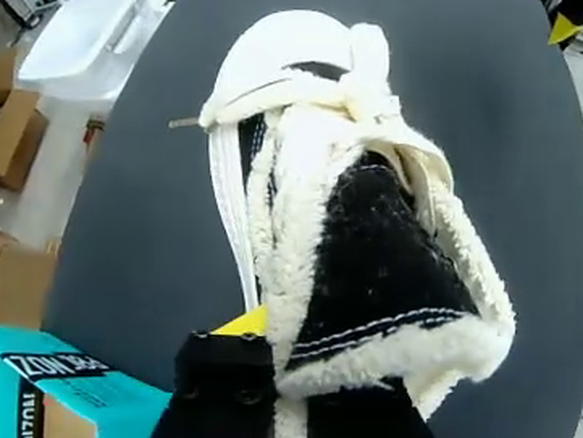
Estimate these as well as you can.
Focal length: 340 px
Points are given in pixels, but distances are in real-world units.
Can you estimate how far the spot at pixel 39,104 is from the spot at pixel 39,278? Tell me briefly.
It comes to 1610 mm.

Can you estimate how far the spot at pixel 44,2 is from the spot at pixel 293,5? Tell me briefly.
It comes to 3088 mm.

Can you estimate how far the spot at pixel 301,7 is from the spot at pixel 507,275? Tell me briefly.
It comes to 474 mm.

